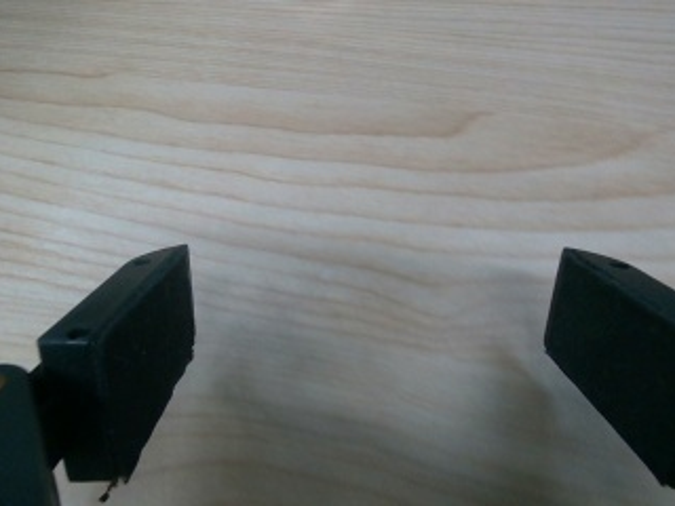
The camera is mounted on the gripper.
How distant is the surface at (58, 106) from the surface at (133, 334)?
12.8 cm
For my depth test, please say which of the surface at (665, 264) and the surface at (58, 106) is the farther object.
the surface at (58, 106)
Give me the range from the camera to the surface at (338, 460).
10.1 cm
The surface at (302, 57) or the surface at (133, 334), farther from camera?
the surface at (302, 57)
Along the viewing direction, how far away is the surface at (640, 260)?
12.7 cm
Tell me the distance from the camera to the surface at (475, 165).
14.3 cm
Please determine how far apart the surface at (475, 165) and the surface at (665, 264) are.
5.8 cm
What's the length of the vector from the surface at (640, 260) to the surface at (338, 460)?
9.7 cm
